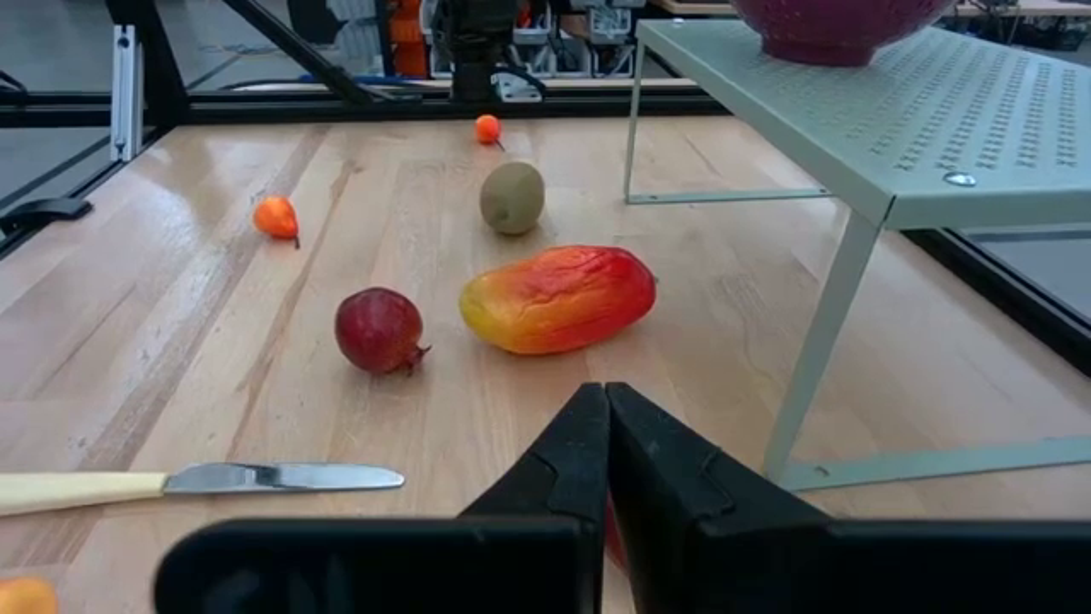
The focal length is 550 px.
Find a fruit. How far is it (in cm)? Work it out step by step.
Position in the image: (554, 301)
Edge pixels: (475, 332), (646, 267)
Apparent span = √((646 - 475)² + (332 - 267)²) = 183 px
Physical span ≈ 11.3 cm
Distance = focal length · physical span / apparent span = 550 · 11.3 / 183 = 34.0 cm
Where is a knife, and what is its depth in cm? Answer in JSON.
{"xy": [31, 492], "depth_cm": 24.6}
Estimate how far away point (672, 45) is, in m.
0.353
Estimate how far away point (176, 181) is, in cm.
54.0
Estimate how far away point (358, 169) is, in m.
0.572
